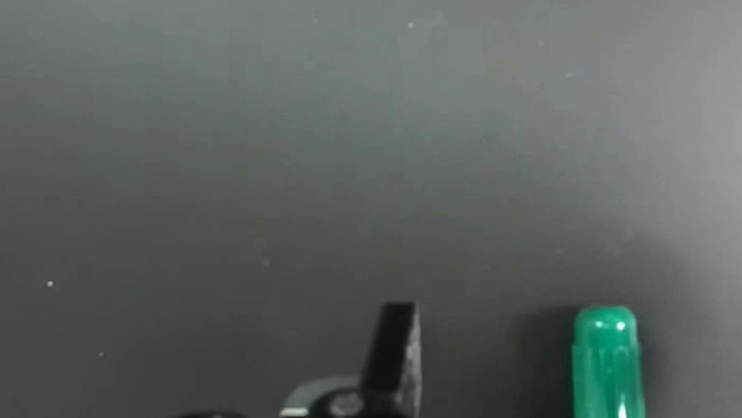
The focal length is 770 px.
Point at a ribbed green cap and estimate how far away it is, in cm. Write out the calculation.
Position in the image: (605, 352)
Endpoints: (573, 384), (641, 379)
Apparent size = sqrt((641 - 573)^2 + (384 - 379)^2) = 68 px
Real size ≈ 1.6 cm
Depth = focal length * real size / apparent size = 770 * 1.6 / 68 = 18.1 cm
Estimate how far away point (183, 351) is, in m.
0.192
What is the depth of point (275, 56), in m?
0.190
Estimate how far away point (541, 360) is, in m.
0.193
